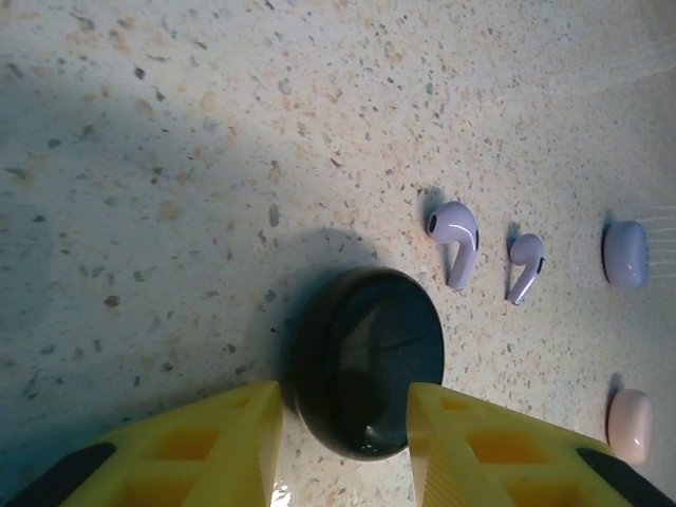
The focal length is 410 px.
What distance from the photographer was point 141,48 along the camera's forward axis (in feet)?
0.269

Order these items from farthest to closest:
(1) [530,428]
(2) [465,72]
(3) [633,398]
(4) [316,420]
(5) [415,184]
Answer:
(3) [633,398] > (2) [465,72] > (5) [415,184] > (4) [316,420] > (1) [530,428]

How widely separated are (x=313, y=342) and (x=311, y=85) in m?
0.069

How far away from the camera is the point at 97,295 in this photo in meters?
0.076

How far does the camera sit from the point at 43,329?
70 millimetres

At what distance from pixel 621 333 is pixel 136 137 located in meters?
0.362

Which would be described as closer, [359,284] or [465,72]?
[359,284]

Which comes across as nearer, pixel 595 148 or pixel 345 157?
pixel 345 157

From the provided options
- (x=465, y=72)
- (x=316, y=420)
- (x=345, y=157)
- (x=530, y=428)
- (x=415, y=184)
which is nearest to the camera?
(x=530, y=428)

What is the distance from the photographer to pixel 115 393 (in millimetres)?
77

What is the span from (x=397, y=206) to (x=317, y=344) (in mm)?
61

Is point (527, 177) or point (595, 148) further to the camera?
point (595, 148)

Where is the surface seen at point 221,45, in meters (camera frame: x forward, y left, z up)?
(0.094, 0.027, 0.048)

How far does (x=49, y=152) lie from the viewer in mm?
71

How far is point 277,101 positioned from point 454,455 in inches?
3.45

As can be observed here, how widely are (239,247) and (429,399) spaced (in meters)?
0.053

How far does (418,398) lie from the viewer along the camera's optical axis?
0.264ft

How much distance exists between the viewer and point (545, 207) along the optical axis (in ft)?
0.723

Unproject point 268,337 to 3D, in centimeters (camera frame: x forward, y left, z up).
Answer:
(10.0, 1.7, -2.1)

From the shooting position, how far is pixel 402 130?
138mm

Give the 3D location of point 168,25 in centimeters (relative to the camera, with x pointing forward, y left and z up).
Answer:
(8.6, 3.6, 4.8)

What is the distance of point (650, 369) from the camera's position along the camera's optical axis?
37.6 centimetres

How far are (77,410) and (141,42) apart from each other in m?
0.071
